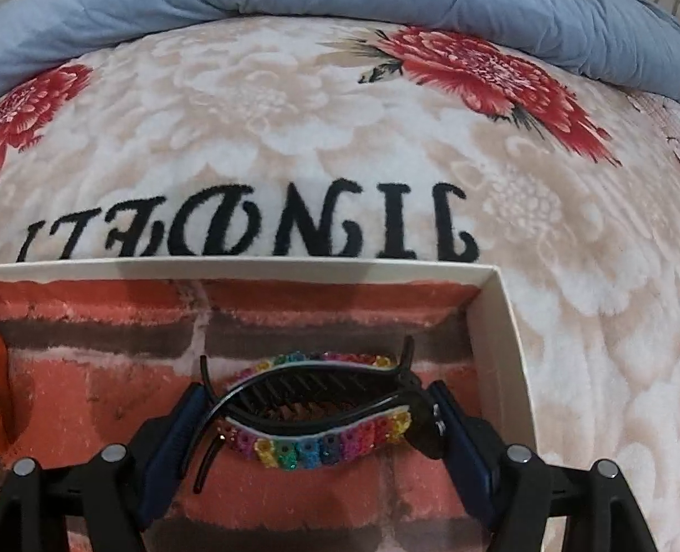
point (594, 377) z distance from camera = 5.3 inches
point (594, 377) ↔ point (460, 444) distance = 4.6 inches
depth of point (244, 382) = 4.0 inches
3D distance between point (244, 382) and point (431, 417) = 2.3 inches
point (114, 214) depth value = 6.2 inches
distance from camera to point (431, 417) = 3.6 inches
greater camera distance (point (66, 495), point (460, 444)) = point (460, 444)
